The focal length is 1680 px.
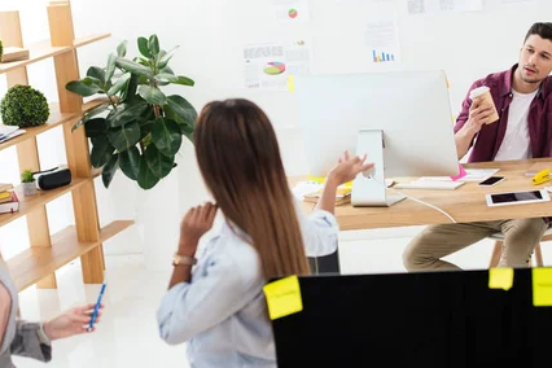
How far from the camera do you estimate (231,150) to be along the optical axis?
344 centimetres

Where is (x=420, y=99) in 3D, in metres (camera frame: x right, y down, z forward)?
(0.50, -0.29, 5.82)

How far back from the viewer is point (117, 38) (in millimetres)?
9344

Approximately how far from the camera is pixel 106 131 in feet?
28.0

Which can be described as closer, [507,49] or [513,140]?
[513,140]

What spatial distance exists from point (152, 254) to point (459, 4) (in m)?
2.18

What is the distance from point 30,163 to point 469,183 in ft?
10.6

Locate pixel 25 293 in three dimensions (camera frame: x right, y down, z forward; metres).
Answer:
(-1.36, 0.59, 9.12)

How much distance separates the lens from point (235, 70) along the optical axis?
9.31 meters

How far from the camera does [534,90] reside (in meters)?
7.09

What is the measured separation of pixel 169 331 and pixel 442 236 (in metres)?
3.43

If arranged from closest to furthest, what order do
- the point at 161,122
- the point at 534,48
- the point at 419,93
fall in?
the point at 419,93 < the point at 534,48 < the point at 161,122

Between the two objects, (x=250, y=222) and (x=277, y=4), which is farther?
(x=277, y=4)

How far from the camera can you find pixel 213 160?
11.3 feet

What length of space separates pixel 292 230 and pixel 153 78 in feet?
16.7

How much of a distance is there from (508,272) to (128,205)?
278 inches

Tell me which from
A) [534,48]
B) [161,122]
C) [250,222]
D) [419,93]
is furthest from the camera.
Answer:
[161,122]

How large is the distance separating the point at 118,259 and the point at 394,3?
2.24 meters

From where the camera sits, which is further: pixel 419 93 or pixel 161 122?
pixel 161 122

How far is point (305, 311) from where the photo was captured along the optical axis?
2.99 meters

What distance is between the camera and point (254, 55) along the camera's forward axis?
30.4 ft

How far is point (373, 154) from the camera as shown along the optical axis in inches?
233

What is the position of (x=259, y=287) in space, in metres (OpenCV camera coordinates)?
(-0.03, 0.22, 3.51)
